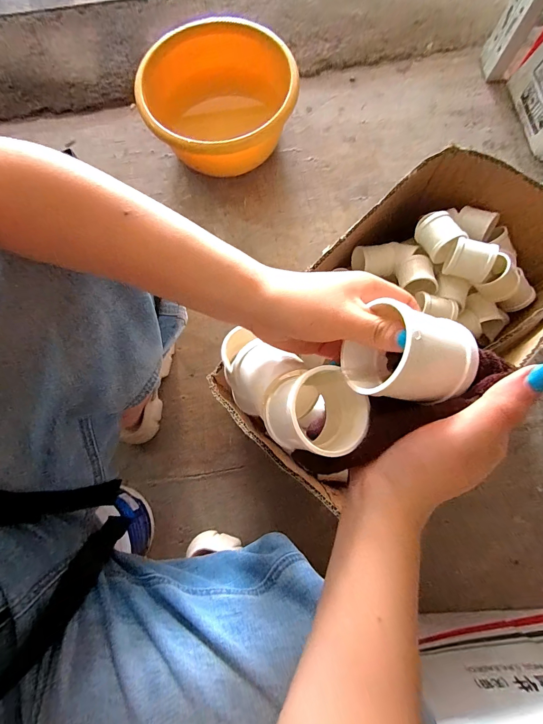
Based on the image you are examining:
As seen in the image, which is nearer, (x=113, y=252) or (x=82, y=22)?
(x=113, y=252)

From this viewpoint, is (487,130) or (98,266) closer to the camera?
(98,266)

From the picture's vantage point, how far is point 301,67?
35.22 inches

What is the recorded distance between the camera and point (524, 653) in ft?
1.580

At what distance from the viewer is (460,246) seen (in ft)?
1.566

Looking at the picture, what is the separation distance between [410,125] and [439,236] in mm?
597

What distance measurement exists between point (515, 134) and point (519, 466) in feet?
2.802

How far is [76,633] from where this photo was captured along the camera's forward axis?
308 mm

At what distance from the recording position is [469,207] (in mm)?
571

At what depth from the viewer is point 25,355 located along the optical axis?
275 mm

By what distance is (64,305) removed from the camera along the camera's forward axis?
27.0cm

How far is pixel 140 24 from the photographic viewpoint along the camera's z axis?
0.905 metres

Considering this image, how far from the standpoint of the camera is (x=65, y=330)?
0.273m

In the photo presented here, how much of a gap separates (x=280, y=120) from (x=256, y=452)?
724mm

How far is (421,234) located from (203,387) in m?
0.507

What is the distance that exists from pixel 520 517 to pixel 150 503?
0.762 m

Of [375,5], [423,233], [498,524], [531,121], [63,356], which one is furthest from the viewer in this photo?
[375,5]

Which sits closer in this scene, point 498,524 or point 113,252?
point 113,252

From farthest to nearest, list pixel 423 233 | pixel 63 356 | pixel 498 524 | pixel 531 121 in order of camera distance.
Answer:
pixel 531 121, pixel 498 524, pixel 423 233, pixel 63 356

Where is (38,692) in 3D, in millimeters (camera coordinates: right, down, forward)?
(-202, 287, 280)

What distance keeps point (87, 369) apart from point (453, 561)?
0.753 meters

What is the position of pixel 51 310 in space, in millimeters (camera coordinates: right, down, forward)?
(-184, -44, 270)

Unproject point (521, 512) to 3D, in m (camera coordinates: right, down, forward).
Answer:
(0.516, 0.309, 0.665)
